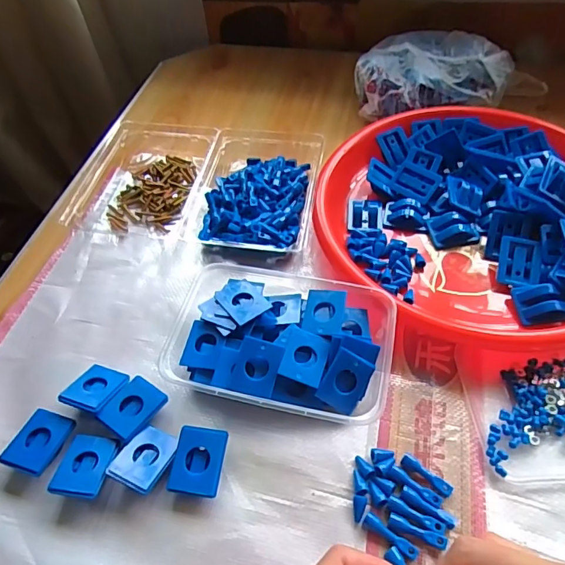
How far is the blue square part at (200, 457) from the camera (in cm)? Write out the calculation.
Opposite edges: (203, 427), (190, 495)
Real size ≈ 4.9 cm
Size in pixels = √((203 - 190)² + (495 - 427)²) = 69 px
Focal length ≈ 470 px
Depth = focal length · real size / size in pixels = 470 · 4.9 / 69 = 33.4 cm
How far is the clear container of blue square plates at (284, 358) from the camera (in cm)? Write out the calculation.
Opposite edges: (176, 322), (390, 365)
Real size ≈ 17.4 cm
Size in pixels = √((390 - 176)² + (365 - 322)²) = 218 px
Depth = focal length · real size / size in pixels = 470 · 17.4 / 218 = 37.5 cm
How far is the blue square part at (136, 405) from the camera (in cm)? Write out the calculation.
Opposite edges: (153, 384), (111, 430)
Real size ≈ 4.7 cm
Size in pixels = √((153 - 111)² + (430 - 384)²) = 62 px
Depth = focal length · real size / size in pixels = 470 · 4.7 / 62 = 35.6 cm
